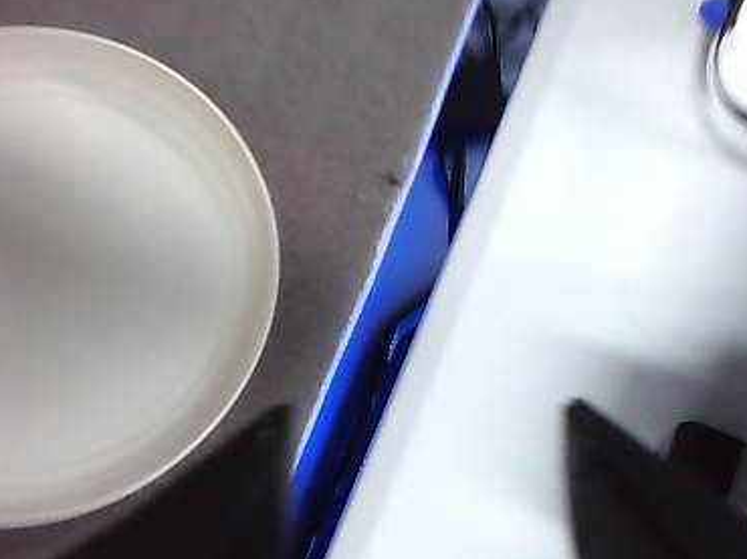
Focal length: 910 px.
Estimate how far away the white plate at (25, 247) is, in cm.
37.0
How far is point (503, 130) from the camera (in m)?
0.43
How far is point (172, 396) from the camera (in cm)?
37.5
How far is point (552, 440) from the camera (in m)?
0.40
